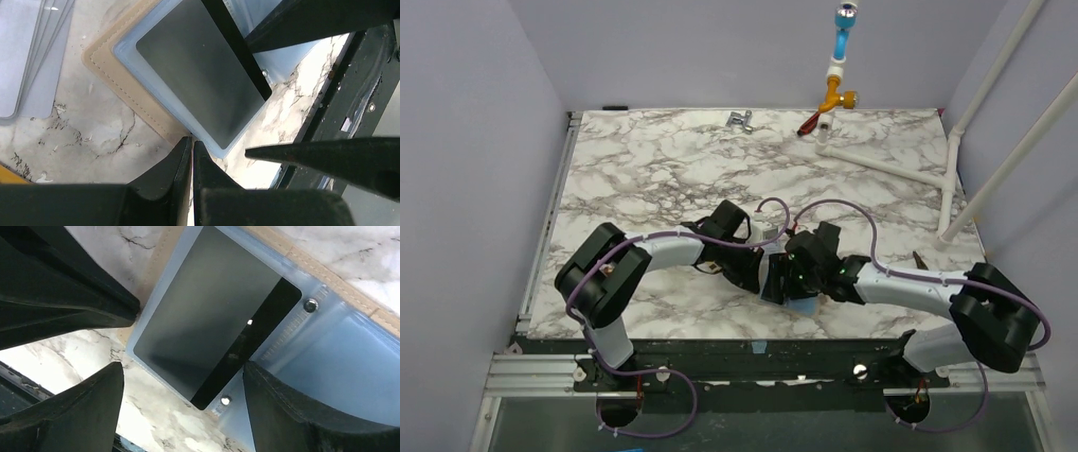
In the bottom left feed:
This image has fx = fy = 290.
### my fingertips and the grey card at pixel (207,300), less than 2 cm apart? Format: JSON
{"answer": false}

